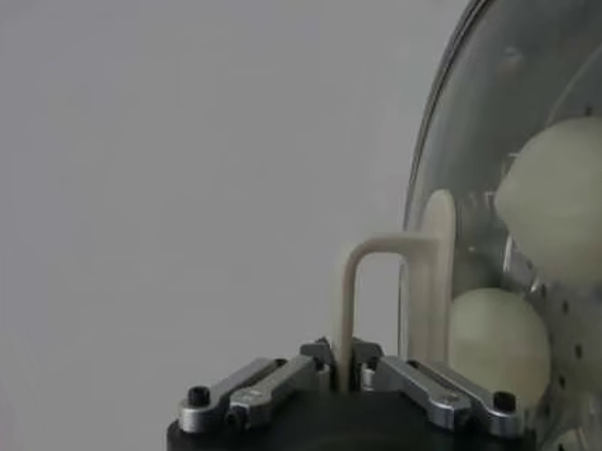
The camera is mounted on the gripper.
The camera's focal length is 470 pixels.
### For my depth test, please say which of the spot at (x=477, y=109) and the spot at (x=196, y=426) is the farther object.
The spot at (x=477, y=109).

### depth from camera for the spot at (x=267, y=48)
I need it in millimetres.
525 mm.

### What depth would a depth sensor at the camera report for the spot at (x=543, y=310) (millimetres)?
258 mm.

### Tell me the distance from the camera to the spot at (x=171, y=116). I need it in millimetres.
529 mm.

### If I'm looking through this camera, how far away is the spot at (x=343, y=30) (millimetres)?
522 mm.

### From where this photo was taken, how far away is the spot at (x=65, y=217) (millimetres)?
529 mm.

